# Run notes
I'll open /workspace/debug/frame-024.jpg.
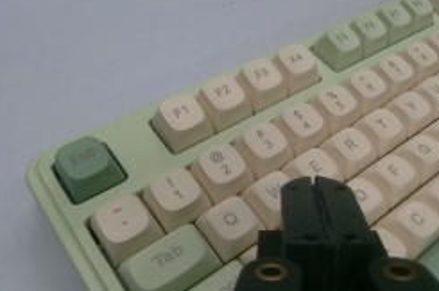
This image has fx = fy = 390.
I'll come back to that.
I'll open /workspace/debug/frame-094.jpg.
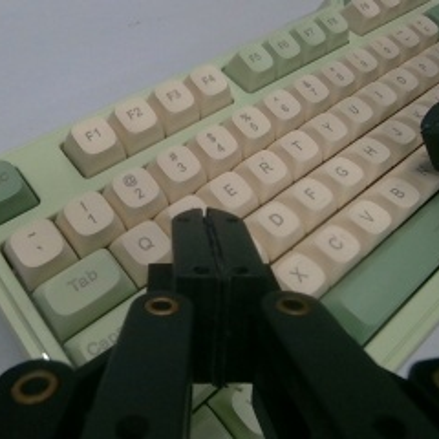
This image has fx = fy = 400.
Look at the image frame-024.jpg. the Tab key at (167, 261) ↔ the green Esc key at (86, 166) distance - 4.3 cm
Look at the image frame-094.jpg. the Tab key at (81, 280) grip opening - 1.7 cm
